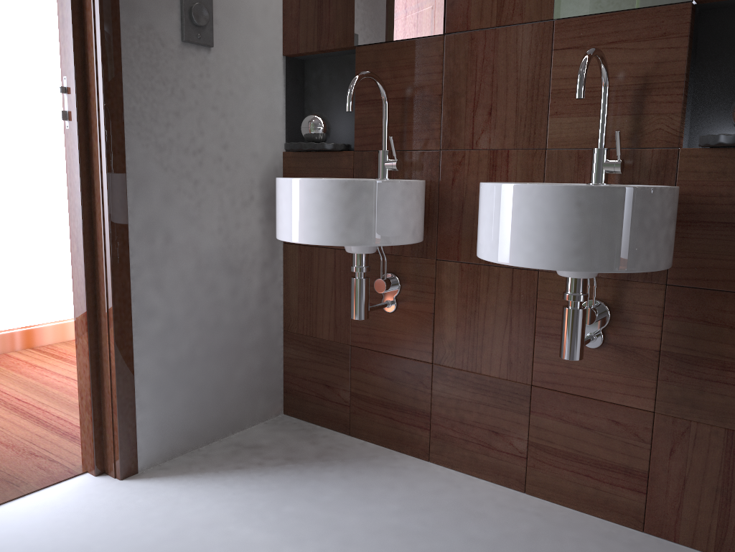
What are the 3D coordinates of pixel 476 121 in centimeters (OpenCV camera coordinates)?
(30, -42, 175)

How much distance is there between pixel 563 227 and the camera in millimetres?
1227

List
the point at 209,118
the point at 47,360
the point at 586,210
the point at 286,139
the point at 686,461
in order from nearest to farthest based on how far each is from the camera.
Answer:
the point at 586,210 < the point at 686,461 < the point at 209,118 < the point at 286,139 < the point at 47,360

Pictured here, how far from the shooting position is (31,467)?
1.89 meters

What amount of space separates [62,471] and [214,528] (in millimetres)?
584

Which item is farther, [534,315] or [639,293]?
[534,315]

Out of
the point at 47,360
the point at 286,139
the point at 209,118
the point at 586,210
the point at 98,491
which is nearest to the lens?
the point at 586,210

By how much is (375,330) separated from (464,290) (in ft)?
1.17

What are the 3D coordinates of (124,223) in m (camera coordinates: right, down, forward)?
(-0.67, -0.14, 1.75)

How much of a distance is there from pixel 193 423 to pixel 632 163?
1483 millimetres

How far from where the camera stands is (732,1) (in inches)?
55.9

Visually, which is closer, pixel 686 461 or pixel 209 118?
pixel 686 461

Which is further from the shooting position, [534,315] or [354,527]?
[534,315]

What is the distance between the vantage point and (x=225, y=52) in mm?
1964

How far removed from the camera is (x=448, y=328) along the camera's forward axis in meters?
1.88

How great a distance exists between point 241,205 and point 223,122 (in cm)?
27

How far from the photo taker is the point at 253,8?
6.67 ft

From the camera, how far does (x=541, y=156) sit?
1654mm

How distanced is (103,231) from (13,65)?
5.78ft

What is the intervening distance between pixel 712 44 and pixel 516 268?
0.70 m

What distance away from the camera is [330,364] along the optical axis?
2.18 m

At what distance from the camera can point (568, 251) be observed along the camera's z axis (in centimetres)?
123

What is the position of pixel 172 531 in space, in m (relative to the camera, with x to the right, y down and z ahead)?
(-0.48, 0.63, 1.58)
